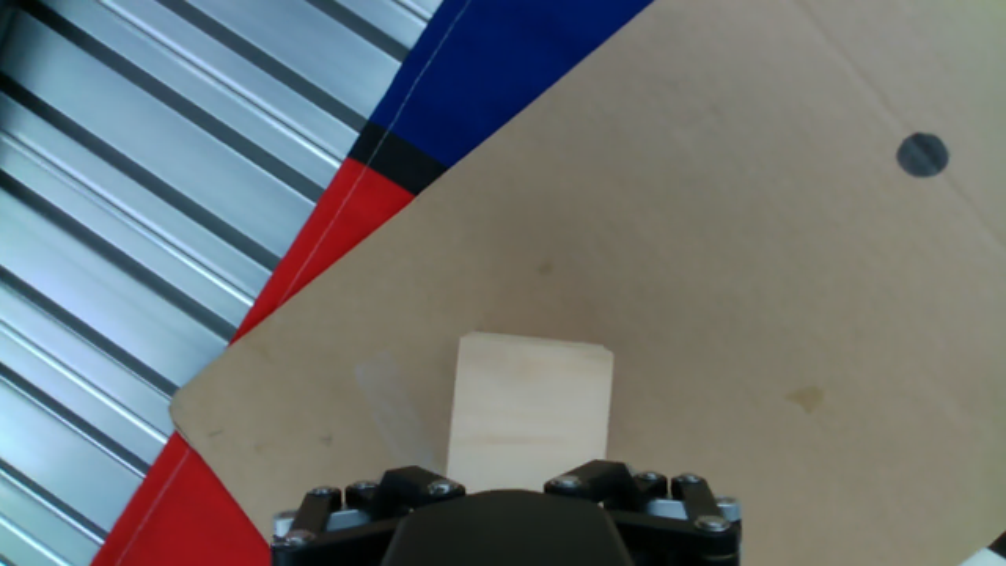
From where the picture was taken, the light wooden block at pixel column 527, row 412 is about 0.275 m away.
